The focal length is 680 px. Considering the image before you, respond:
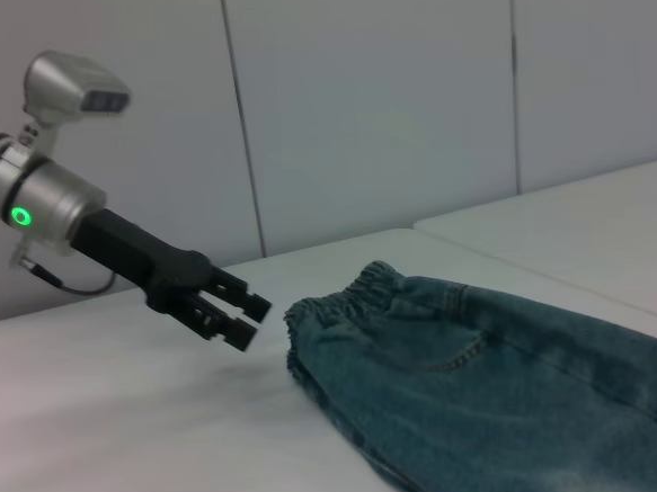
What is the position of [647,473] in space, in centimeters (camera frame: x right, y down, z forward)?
(16.9, 12.0, 36.6)

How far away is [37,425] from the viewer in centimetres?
49.1

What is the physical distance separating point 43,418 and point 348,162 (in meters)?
0.463

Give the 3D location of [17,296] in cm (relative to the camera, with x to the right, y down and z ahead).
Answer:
(-33.4, 5.4, 73.9)

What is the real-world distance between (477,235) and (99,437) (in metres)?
0.491

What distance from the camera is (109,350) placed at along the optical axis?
60.5cm

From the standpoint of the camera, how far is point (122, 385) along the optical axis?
21.04 inches

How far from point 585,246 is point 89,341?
505mm

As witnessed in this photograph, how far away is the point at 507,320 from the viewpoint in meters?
0.496

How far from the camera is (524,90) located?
0.908m

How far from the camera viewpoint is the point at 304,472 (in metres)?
0.397

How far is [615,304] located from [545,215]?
290mm

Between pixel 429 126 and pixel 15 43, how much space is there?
0.477m

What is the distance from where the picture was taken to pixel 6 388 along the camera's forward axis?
0.554 meters

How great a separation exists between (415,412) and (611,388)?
0.125 metres

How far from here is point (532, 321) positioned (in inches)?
19.03

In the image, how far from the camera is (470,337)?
50.7cm

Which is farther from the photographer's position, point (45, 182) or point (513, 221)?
point (513, 221)

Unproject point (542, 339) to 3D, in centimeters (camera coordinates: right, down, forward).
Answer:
(14.8, 6.5, 47.6)

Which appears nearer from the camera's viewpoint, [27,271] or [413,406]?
[413,406]

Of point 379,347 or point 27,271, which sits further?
point 27,271
